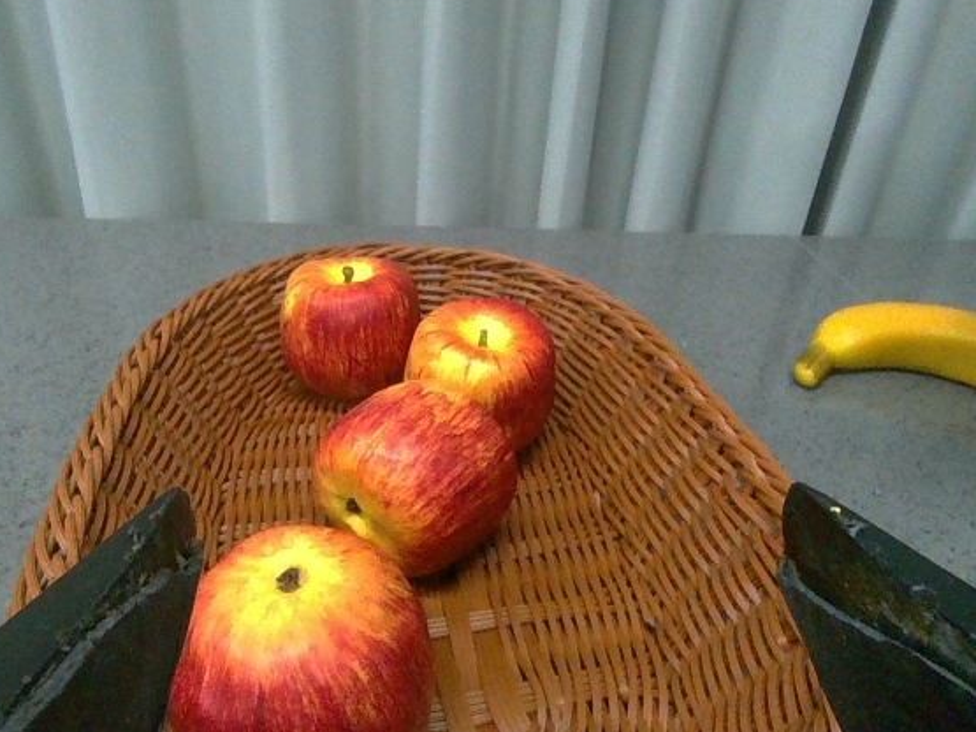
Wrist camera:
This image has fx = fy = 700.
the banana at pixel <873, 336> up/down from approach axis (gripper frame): 0.130m down
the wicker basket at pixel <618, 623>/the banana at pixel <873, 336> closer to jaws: The wicker basket
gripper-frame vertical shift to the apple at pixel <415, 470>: 0.082m down
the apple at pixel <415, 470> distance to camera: 0.233m
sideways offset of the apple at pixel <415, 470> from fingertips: 0.008m left
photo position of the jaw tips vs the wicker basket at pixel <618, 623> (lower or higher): Higher
